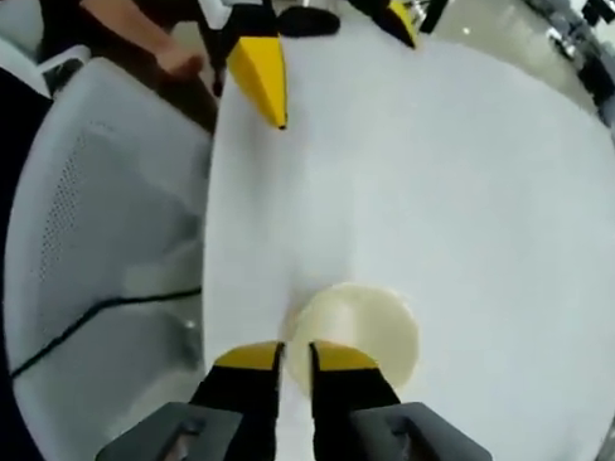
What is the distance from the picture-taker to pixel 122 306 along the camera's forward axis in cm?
18.8

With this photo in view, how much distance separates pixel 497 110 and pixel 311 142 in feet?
1.080

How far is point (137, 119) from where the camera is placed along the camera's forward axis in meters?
0.188

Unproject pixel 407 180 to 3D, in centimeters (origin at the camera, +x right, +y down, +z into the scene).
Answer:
(11.3, -5.5, 28.2)

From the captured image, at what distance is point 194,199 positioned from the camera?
272mm

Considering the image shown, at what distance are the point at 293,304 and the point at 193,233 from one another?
5.13 inches

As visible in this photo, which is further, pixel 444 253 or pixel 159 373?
pixel 444 253

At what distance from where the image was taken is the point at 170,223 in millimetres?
245

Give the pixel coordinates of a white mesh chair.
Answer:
(103,233)

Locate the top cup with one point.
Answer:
(362, 334)

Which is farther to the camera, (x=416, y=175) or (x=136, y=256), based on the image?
(x=416, y=175)

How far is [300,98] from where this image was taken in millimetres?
294

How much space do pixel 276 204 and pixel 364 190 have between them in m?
0.093

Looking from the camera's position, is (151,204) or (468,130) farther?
(468,130)

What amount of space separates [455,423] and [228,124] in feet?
1.501

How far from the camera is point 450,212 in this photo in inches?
10.98

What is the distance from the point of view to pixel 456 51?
0.348 meters

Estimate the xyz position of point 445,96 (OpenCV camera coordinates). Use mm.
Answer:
(204, -193, 317)

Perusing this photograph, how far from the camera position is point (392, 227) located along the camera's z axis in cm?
26.9
